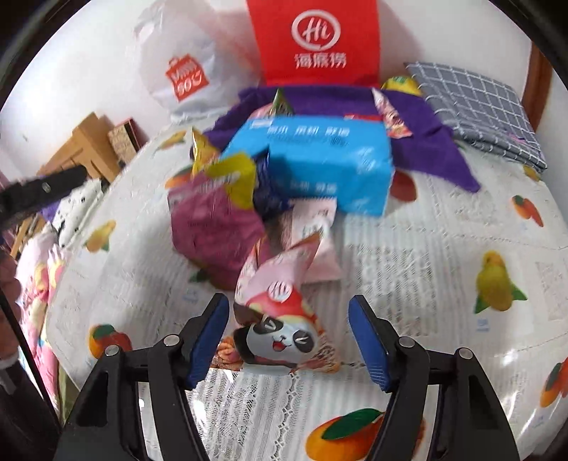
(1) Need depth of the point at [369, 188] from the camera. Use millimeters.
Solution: about 169 mm
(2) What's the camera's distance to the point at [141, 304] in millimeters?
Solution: about 172 mm
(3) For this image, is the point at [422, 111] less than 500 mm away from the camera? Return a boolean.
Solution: true
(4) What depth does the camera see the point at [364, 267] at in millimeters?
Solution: about 167 mm
